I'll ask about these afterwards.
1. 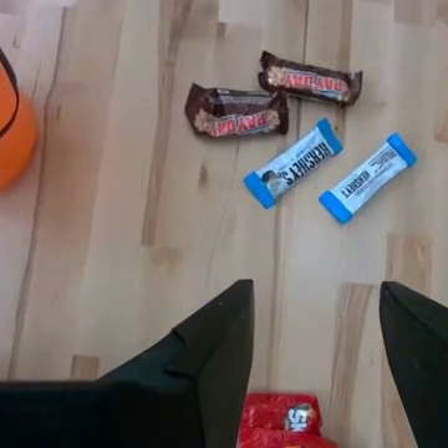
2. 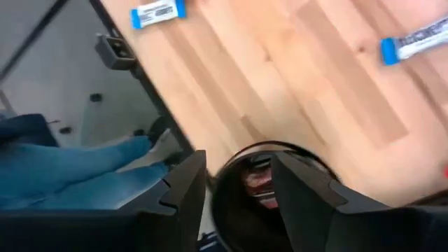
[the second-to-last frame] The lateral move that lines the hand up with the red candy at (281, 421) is 0.4 in to the left.
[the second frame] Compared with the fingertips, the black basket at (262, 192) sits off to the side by 1.8 in to the right.
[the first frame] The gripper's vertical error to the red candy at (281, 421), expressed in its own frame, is 8.2 in down.
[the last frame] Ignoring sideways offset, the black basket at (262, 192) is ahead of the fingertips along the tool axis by 6.9 in.
